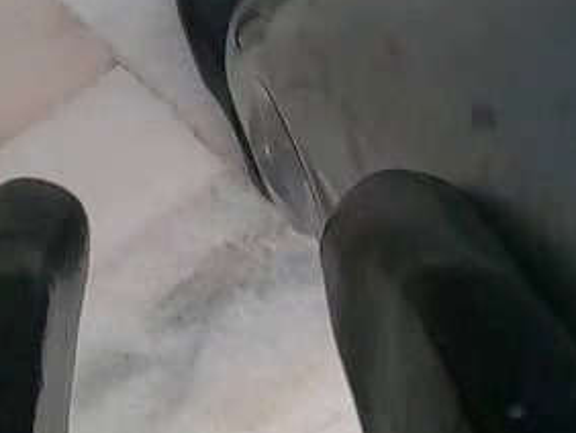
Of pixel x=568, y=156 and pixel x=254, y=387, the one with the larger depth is pixel x=254, y=387.
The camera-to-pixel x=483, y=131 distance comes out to 106 millimetres.
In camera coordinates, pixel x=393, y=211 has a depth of 90 millimetres.
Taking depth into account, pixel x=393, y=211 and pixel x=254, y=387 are 572 millimetres apart.
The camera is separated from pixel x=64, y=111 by 560 millimetres.
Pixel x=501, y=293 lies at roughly 76 millimetres from the camera.
